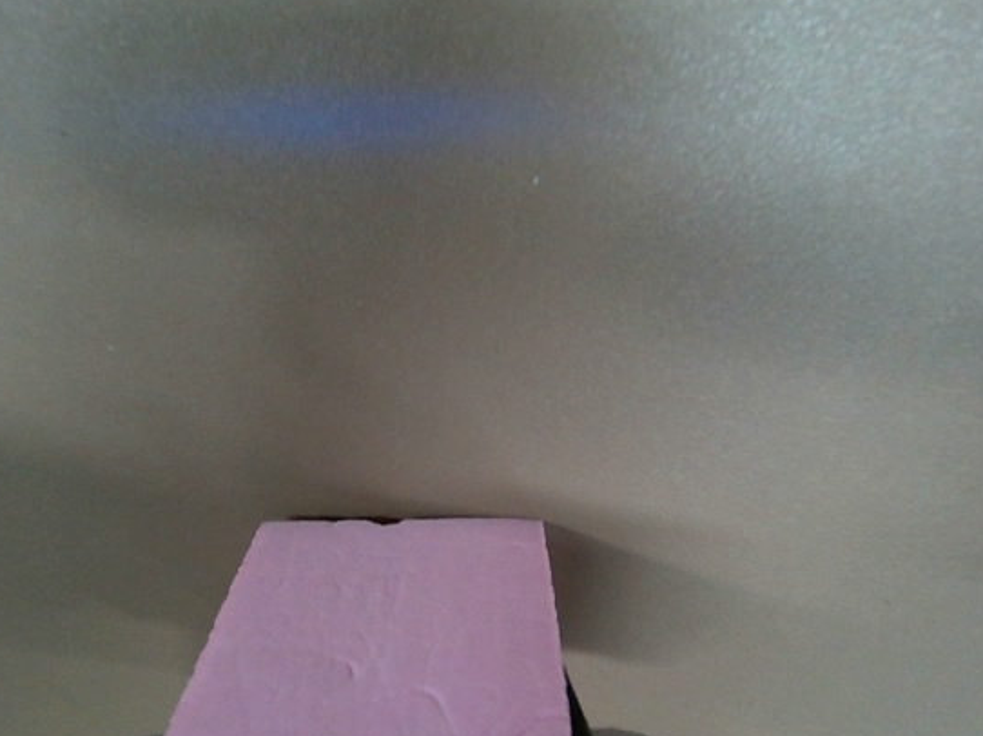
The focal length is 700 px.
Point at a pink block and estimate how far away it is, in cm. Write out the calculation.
Position in the image: (372, 711)
Edge pixels: (185, 689), (564, 689)
Size in the image = 564 - 185 = 379 px
Real size ≈ 6.2 cm
Distance = focal length × real size / size in the image = 700 × 6.2 / 379 = 11.5 cm
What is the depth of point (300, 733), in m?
0.106
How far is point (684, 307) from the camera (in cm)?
12.7
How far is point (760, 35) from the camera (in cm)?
10.6
